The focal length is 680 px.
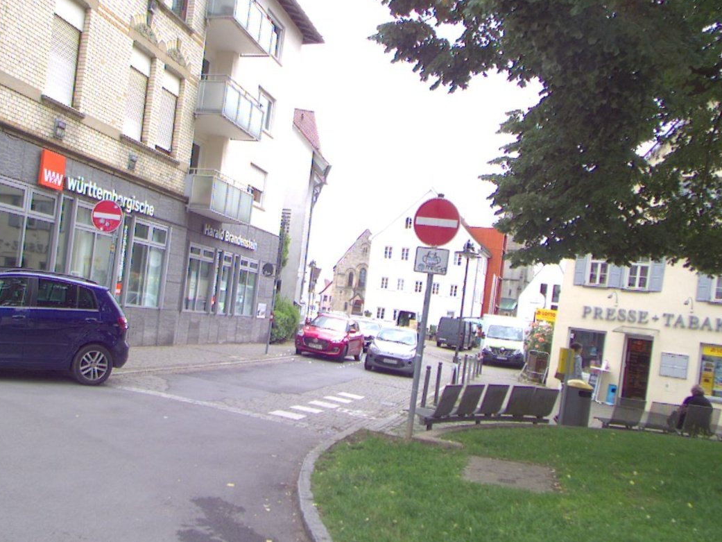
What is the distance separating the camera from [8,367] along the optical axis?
9.17 meters

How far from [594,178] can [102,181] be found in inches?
406

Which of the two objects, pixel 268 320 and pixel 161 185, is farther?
pixel 268 320

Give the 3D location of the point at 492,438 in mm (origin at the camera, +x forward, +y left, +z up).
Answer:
(8716, -1613, -2030)

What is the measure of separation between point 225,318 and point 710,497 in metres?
17.4

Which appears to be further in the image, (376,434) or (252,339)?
(252,339)

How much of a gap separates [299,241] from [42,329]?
931 inches

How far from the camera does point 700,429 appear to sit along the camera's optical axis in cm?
1245

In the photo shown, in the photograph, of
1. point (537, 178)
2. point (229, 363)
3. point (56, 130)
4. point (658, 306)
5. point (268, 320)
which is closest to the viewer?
point (537, 178)

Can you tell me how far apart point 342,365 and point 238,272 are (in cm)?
460

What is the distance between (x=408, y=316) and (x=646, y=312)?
143ft

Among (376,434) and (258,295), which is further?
(258,295)

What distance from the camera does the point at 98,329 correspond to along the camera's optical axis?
10044 millimetres

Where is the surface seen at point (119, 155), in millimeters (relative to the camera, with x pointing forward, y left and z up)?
(15488, 5611, 2594)

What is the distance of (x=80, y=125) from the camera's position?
14.0 meters

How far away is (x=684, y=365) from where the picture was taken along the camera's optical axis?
898 inches

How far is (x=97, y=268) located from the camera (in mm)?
16041

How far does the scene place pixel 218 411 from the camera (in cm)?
965

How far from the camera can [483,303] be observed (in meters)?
77.2

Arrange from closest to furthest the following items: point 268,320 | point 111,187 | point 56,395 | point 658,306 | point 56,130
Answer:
point 56,395
point 56,130
point 111,187
point 658,306
point 268,320

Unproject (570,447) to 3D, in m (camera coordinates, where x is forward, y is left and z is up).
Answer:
(8.69, -2.54, -2.10)

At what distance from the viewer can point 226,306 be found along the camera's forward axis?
72.9 feet

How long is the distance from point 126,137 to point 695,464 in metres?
12.9
